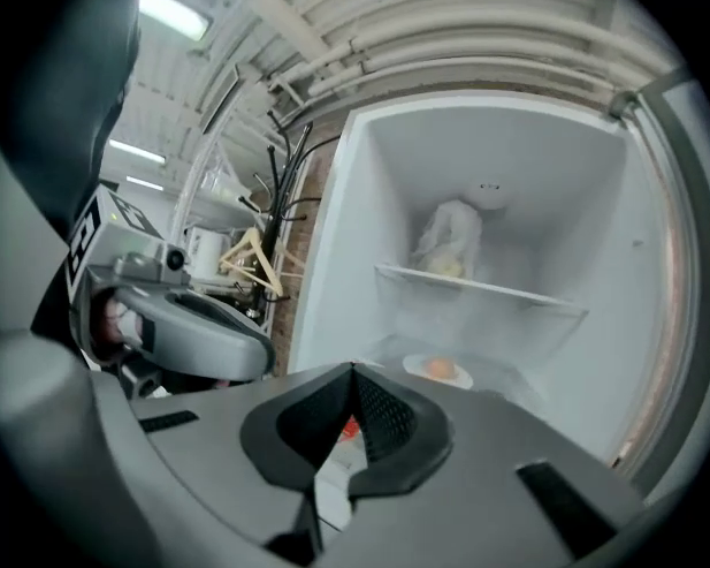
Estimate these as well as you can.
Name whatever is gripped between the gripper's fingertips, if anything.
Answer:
Nothing
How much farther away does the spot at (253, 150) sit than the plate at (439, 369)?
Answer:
0.698 m
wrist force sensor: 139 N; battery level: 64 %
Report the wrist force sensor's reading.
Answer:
The wrist force sensor reads 139 N.
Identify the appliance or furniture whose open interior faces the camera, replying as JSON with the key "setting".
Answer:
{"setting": "open refrigerator"}
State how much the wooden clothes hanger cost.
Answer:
Can't tell from the photo
